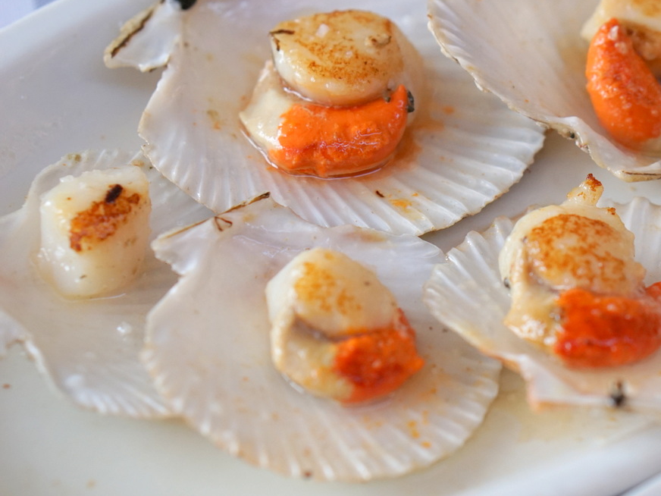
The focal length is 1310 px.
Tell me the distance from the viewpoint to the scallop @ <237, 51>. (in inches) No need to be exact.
14 in

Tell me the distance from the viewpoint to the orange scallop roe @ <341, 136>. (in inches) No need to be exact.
13 in

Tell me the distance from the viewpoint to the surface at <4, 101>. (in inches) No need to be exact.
13 in

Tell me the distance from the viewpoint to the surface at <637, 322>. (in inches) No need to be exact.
11 in

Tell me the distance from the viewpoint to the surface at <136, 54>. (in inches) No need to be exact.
13 in

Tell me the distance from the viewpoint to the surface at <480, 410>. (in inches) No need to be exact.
11 in

